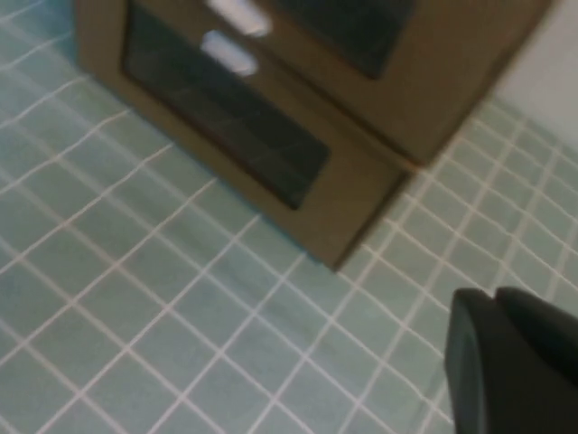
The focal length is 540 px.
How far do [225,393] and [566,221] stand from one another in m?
0.398

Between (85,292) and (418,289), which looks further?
(418,289)

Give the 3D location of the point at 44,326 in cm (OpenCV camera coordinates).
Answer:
(-15.4, 6.8, 35.8)

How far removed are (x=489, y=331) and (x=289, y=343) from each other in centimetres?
31.9

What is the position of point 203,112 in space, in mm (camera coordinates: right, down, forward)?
(-61, -87, 428)

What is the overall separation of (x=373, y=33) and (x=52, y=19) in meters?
0.348

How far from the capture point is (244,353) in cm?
38.6

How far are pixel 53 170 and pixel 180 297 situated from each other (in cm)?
14.3

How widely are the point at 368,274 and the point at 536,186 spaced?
24.4 centimetres

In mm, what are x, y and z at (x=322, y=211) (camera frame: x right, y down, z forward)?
(30, -9, 403)

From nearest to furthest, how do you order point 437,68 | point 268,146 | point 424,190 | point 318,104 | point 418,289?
point 437,68
point 318,104
point 268,146
point 418,289
point 424,190

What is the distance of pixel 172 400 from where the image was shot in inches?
13.97

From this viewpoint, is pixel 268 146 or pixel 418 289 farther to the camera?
pixel 418 289

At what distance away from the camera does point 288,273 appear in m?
0.433

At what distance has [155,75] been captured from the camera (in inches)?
17.15

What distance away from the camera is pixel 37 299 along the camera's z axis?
36.6cm

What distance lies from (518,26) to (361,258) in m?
0.243

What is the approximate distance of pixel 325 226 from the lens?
16.18 inches

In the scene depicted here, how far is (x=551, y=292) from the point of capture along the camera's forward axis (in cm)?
50.3

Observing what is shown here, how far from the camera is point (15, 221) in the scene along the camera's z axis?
15.47 inches

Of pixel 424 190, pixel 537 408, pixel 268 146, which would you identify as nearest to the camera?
pixel 537 408

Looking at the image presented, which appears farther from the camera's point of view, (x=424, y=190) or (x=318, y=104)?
(x=424, y=190)

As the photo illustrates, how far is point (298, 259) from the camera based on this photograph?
17.42 inches
